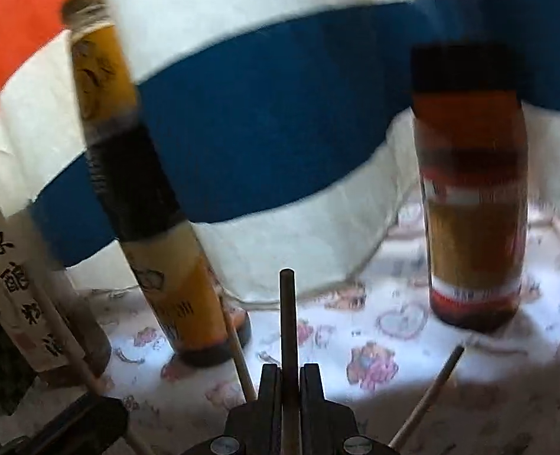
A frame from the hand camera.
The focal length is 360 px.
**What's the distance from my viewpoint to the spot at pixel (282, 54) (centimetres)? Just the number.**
11.3

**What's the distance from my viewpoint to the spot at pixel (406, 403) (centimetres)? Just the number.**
16.9

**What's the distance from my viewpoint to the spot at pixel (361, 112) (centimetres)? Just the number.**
13.6

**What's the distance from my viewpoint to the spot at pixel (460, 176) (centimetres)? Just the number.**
16.1

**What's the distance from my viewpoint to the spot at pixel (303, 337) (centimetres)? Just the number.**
22.8

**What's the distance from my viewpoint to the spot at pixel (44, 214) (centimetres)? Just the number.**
22.3

